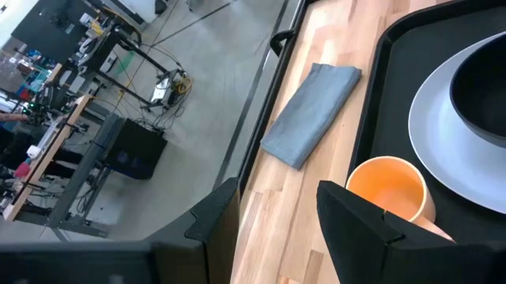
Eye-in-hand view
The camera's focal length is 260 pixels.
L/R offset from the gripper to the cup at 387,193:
right by 17.4 centimeters
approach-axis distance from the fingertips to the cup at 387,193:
21.4 centimeters
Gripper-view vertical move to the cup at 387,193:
down
